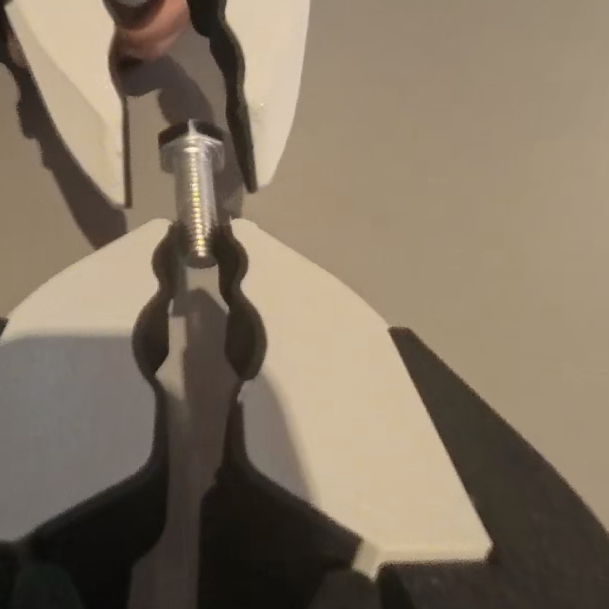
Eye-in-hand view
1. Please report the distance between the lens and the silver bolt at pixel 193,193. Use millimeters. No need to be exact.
About 138 mm from the camera.
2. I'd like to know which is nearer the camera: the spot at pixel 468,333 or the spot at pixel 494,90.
Going with the spot at pixel 468,333.
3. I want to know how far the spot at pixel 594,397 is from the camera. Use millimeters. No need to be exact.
The spot at pixel 594,397 sits about 225 mm away.
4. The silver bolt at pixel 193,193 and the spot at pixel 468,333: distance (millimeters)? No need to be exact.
They're about 126 mm apart.
